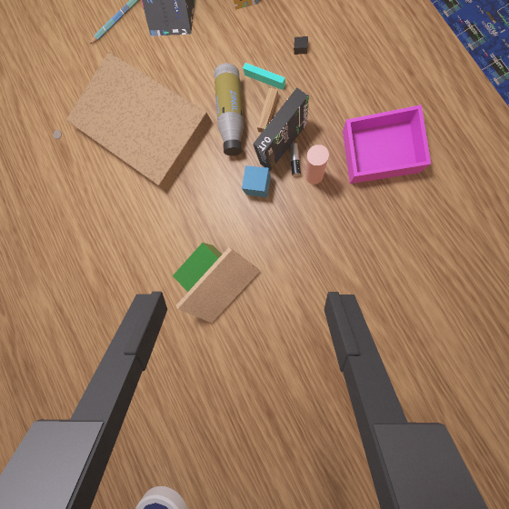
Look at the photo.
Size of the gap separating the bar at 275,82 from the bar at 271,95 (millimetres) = 11 mm
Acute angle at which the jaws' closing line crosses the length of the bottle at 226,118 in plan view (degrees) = 85 degrees
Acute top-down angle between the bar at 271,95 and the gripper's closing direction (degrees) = 72 degrees
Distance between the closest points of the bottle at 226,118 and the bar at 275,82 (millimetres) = 9 mm
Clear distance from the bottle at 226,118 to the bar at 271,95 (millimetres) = 22 mm
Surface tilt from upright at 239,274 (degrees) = 40 degrees
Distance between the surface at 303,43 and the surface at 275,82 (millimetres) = 75 mm
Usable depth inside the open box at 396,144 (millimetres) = 29 mm
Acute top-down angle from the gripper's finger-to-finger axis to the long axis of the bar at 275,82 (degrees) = 27 degrees
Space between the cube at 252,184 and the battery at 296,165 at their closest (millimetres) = 34 mm
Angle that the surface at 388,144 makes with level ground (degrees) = 0 degrees
